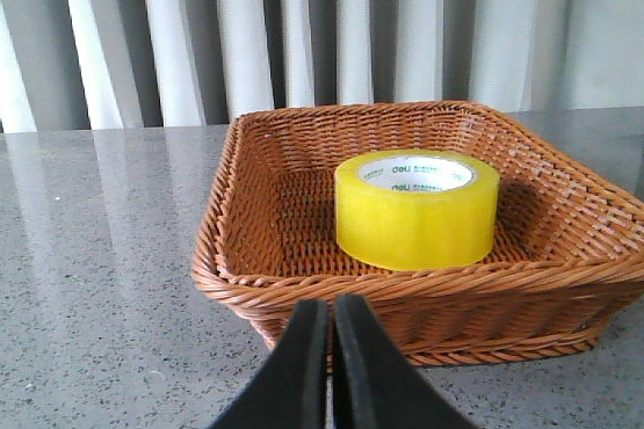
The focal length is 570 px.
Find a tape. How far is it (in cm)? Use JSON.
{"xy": [413, 208], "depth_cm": 34.0}
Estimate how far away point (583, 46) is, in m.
0.78
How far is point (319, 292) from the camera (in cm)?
23.4
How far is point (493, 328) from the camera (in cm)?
27.5
